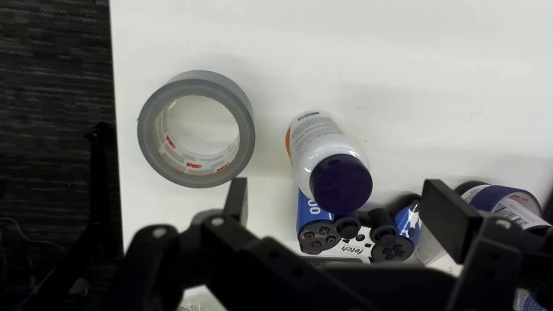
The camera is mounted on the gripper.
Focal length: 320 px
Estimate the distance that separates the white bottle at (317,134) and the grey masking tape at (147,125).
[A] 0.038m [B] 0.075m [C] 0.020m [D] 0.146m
D
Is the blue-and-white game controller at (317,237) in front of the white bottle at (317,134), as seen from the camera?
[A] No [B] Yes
A
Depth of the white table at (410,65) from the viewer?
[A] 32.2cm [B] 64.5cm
A
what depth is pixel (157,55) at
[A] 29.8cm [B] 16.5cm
A
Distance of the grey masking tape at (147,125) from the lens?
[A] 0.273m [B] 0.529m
A
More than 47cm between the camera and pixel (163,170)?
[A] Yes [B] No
B
